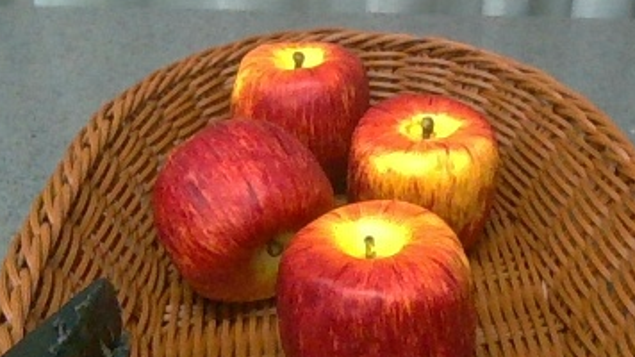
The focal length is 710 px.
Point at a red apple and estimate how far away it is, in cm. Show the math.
Location: (423, 149)
Edges: (355, 129), (495, 187)
Span in the image = √((495 − 355)² + (187 − 129)²) = 152 px
Actual span ≈ 6.3 cm
Distance from the camera = focal length × actual span / span in the image = 710 × 6.3 / 152 = 29.4 cm
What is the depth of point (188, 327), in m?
0.29
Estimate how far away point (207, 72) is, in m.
0.38
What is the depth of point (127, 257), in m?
0.29
